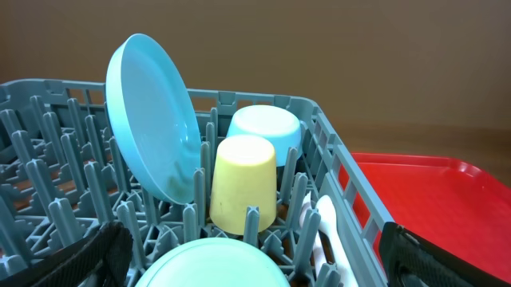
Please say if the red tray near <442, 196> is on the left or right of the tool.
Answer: right
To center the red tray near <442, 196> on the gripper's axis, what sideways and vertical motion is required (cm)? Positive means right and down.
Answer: 28.7, 17.3
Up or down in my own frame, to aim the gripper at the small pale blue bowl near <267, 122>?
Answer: down
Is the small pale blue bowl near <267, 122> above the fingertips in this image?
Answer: yes
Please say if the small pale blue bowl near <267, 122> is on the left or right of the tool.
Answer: right
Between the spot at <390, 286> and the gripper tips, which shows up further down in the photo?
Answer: the spot at <390, 286>
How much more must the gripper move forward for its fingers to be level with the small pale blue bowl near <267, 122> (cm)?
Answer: 25.8
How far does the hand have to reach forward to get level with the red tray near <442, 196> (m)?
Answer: 0.248
